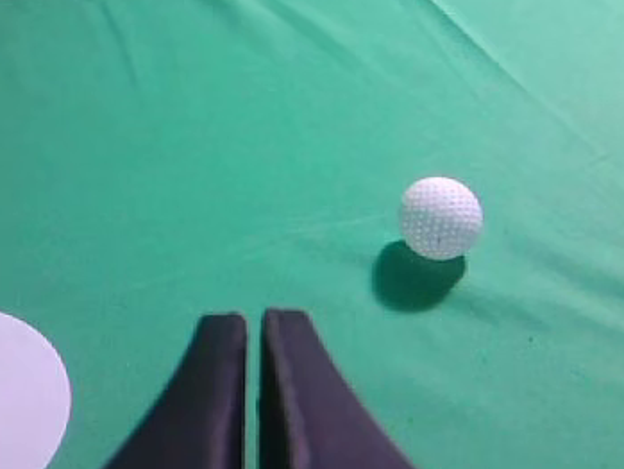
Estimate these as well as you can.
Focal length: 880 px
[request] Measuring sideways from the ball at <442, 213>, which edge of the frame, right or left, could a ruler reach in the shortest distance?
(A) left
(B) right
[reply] (B) right
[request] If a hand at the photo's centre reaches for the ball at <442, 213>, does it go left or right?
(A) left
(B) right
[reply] (B) right
